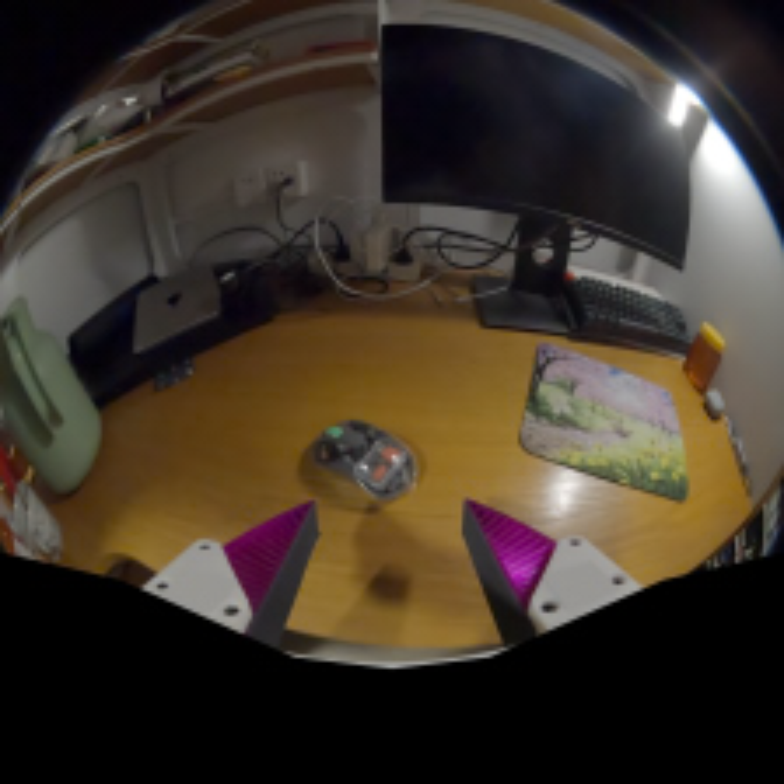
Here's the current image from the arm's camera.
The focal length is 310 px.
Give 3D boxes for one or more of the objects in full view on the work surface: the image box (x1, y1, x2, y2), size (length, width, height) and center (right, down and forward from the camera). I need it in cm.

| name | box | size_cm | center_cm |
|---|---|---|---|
| transparent computer mouse | [312, 420, 416, 500] | [9.3, 5.3, 2.8] | [-2.2, 6.2, 27.0] |

